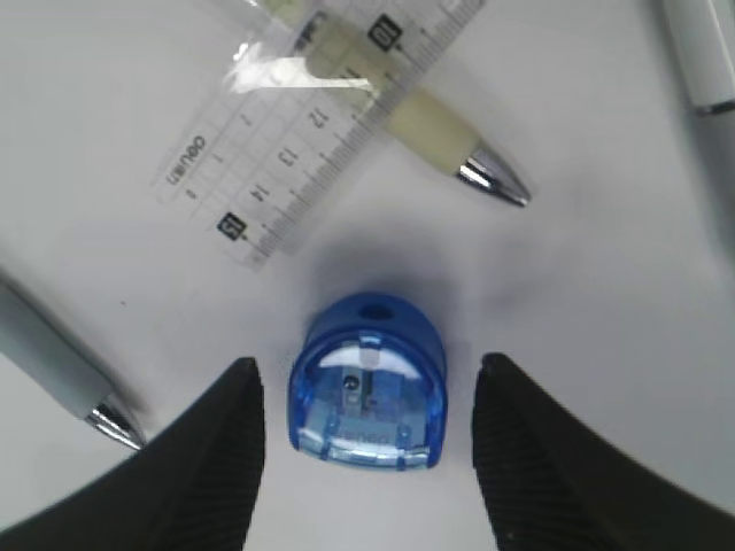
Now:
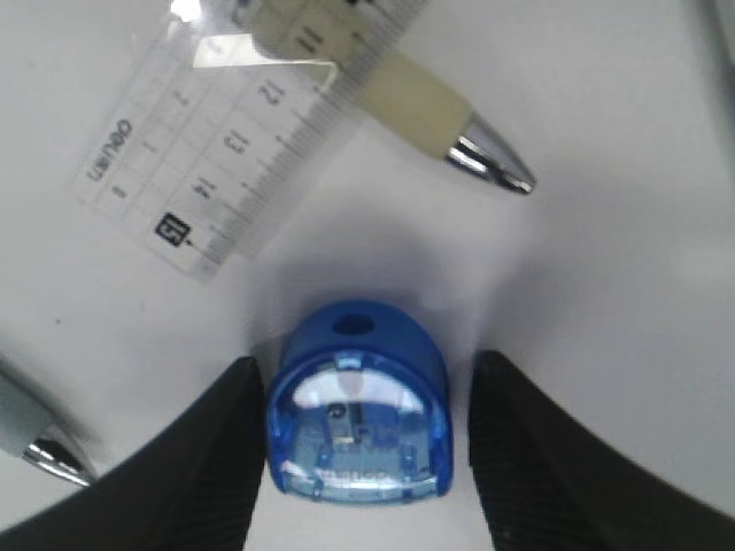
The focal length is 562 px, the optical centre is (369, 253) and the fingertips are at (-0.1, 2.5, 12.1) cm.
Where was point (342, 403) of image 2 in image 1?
[357, 377]
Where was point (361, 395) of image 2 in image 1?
[376, 369]
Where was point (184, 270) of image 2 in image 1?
[238, 260]
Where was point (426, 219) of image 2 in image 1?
[439, 226]
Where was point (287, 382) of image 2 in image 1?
[318, 352]
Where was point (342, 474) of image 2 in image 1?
[351, 437]
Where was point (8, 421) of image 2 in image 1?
[74, 388]
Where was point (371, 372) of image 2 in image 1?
[387, 351]
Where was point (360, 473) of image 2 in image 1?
[365, 437]
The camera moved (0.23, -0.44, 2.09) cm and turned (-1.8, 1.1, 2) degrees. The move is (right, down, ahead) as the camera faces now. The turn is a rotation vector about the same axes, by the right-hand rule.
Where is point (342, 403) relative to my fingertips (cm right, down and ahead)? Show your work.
In image 1: (357, 377)
Lens distortion: small
Corrected for the turn = (357, 377) rotated by (1.8, -1.1, -2) degrees = (350, 359)
Shift in y = 359 - 403 = -44 px
Pixels from centre = 359 - 253 = 106 px
Depth = (focal length × move down - pixels from centre × move ahead) / shift = (562 × (-0.44) - 106 × 2.09) / (-44) = (-247.28 - 221.54) / (-44) = -468.82 / (-44) = 10.7 cm
Right of the camera = (x - centre x) × depth / focal length = (342 - 369) × 10.7 / 562 = -0.5 cm
Down from the camera = (y - centre y) × depth / focal length = (403 - 253) × 10.7 / 562 = 2.9 cm
Offset = (right, down, depth) - fingertips = (-0.5, 2.9, 10.7) - (-0.1, 2.5, 12.1) = (-0.4, 0.4, -1.4) cm
Is that point where the fingertips would close? yes
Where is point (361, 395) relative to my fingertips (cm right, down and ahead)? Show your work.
In image 1: (376, 369)
Lens distortion: small
Corrected for the turn = (376, 369) rotated by (1.8, -1.1, -2) degrees = (369, 351)
Shift in y = 351 - 395 = -44 px
Pixels from centre = 351 - 253 = 98 px
Depth = (focal length × move down - pixels from centre × move ahead) / shift = (562 × (-0.44) - 98 × 2.09) / (-44) = (-247.28 - 204.82) / (-44) = -452.1 / (-44) = 10.3 cm
Right of the camera = (x - centre x) × depth / focal length = (361 - 369) × 10.3 / 562 = -0.1 cm
Down from the camera = (y - centre y) × depth / focal length = (395 - 253) × 10.3 / 562 = 2.6 cm
Offset = (right, down, depth) - fingertips = (-0.1, 2.6, 10.3) - (-0.1, 2.5, 12.1) = (0.0, 0.1, -1.8) cm
Is that point where the fingertips would close? yes
